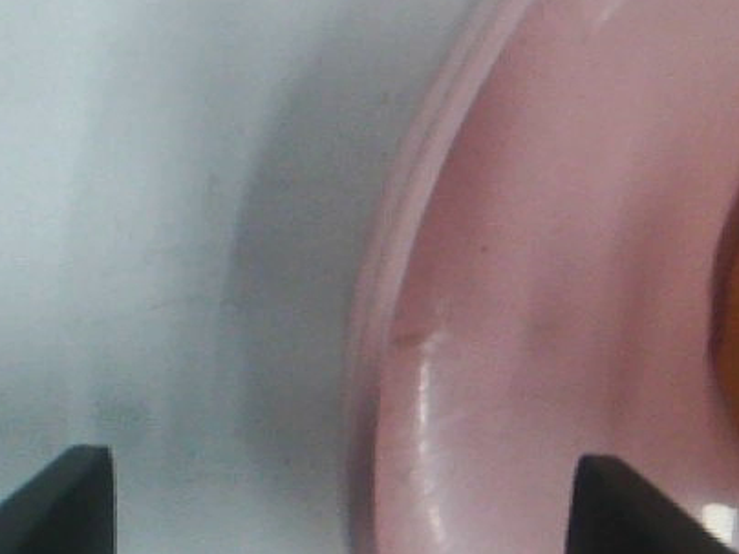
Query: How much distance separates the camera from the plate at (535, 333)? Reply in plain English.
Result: The camera is 0.145 metres from the plate at (535, 333).
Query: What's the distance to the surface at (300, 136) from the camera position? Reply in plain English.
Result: 0.136 metres.
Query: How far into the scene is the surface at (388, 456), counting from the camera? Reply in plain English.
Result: 0.139 metres or so.
